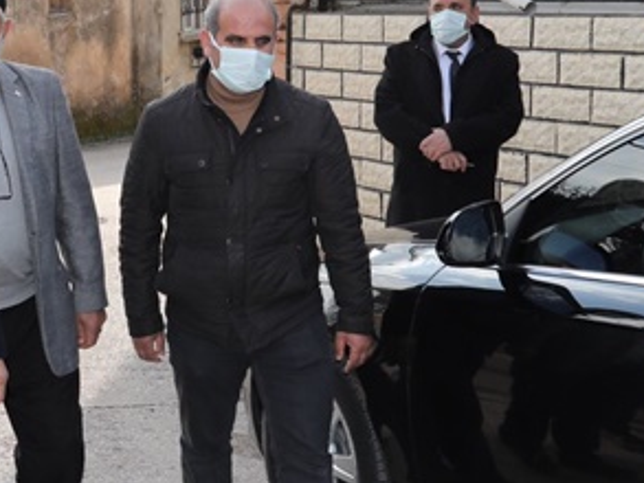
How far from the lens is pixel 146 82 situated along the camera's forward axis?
3292 centimetres

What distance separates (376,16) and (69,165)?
6144 mm

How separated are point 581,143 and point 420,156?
5.46ft

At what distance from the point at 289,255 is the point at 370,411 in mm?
576

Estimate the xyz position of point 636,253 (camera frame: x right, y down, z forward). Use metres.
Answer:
(0.75, 0.03, 4.32)

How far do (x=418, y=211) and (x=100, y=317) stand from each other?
310 centimetres

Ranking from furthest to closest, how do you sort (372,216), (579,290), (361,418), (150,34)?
(150,34) > (372,216) > (361,418) > (579,290)

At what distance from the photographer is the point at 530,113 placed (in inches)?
387

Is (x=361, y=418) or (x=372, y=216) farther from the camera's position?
(x=372, y=216)

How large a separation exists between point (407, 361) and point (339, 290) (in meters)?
0.29

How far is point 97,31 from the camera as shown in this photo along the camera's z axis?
31337mm

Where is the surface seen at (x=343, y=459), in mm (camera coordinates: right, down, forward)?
(70, 701, 5609)

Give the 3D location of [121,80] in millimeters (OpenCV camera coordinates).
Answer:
(-3657, -2956, 31916)

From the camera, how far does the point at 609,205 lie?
178 inches

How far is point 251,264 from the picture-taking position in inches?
197

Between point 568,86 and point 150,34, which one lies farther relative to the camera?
point 150,34

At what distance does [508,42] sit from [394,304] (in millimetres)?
5009

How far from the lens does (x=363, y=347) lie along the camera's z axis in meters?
5.03

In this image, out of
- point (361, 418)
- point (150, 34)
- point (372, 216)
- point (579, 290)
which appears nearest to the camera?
point (579, 290)

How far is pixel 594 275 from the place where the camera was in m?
4.38

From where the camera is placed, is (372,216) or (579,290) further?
(372,216)

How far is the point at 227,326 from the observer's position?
16.6 feet

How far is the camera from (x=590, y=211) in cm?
458
